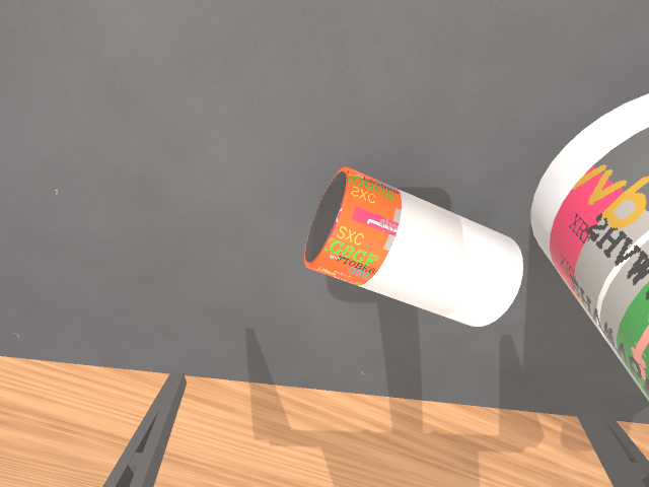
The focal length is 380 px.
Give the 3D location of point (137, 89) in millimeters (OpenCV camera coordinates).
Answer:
(-55, -45, 111)

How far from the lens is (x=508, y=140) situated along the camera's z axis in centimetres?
11.8

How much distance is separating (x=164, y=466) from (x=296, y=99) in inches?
10.61

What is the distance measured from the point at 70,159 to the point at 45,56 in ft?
0.104

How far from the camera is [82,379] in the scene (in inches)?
7.99

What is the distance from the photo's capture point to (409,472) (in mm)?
261

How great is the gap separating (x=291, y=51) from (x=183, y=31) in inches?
1.15

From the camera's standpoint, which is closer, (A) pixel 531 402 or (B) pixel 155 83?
(B) pixel 155 83

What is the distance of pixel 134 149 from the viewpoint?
0.402 feet

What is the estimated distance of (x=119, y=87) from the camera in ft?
0.364

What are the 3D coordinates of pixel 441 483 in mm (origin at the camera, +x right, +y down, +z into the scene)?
(83, 171, 270)

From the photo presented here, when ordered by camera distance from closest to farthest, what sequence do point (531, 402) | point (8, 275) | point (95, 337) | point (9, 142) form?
point (9, 142), point (8, 275), point (95, 337), point (531, 402)

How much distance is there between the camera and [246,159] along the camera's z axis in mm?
124

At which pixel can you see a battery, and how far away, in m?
[413, 251], 0.106 m

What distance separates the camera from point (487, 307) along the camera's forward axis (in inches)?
4.55

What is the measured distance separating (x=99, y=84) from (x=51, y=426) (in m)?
0.226

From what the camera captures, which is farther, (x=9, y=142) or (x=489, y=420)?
(x=489, y=420)

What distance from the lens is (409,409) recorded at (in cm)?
21.3
